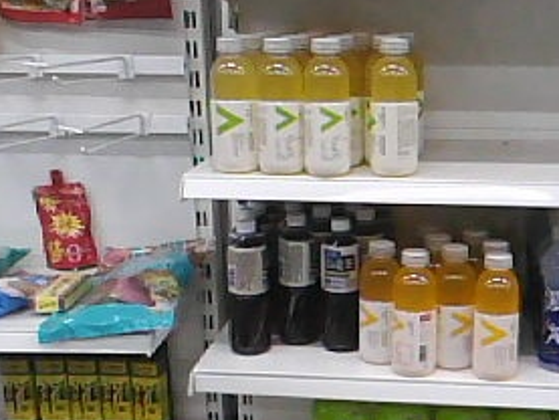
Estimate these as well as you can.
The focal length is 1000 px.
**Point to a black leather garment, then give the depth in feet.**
not visible

